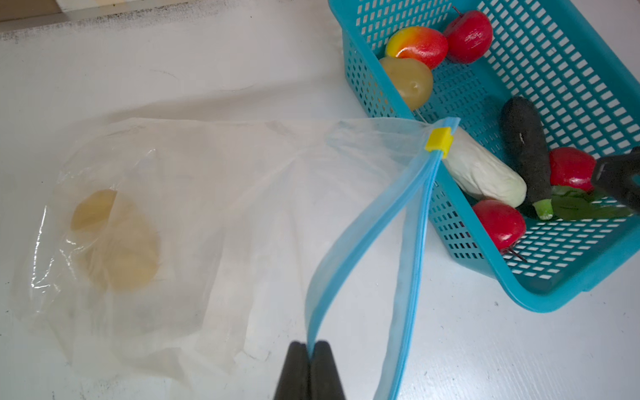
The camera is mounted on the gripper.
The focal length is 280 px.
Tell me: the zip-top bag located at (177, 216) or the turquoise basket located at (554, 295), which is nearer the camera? The turquoise basket.
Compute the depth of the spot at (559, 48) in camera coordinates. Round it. Around 34 cm.
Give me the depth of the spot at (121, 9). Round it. Around 39 cm.
